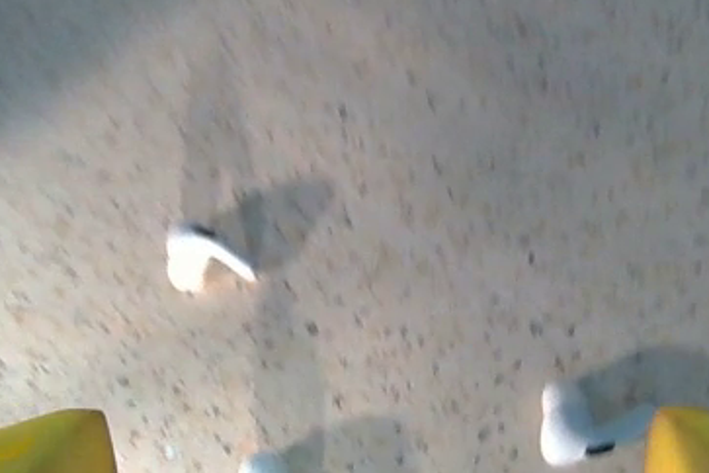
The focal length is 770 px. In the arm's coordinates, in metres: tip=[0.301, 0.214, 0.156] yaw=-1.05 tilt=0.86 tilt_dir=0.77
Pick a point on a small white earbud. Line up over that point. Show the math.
Small white earbud: at (196, 245)
Where the gripper would land: (511, 451)
Gap right in the picture ≈ -0.097 m
Gap up in the picture ≈ 0.064 m
Picture right, in the arm's axes = (cos(yaw), sin(yaw)) = (cos(-1.05), sin(-1.05)) = (0.498, -0.867)
Picture up, in the arm's axes = (-sin(yaw), cos(yaw)) = (0.867, 0.498)
Move = gap right × picture right + gap up × picture up = -0.097 × (0.498, -0.867) + 0.064 × (0.867, 0.498) = (0.007, 0.116) m
New position = tip + move = (0.301, 0.214) + (0.007, 0.116) = (0.308, 0.330) m
Distance to move = √(0.007² + 0.116²) = 0.116 m
Lined up before moving (within 0.02 m)? 0.116 ≥ 0.02, so no
